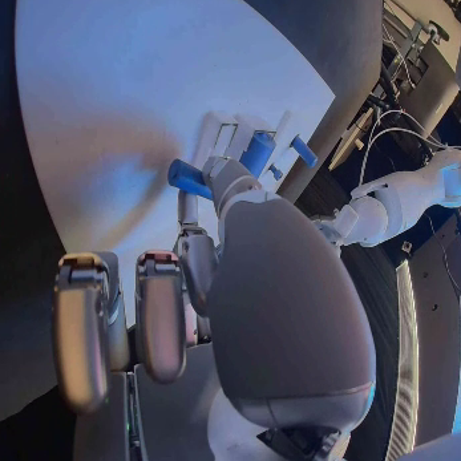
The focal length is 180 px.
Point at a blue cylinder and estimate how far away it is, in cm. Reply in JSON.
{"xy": [262, 145], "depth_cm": 14.0}
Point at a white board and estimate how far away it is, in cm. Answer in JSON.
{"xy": [122, 52], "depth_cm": 5.6}
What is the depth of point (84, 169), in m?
0.078
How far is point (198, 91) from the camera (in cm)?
9.8
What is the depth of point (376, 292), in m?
1.422
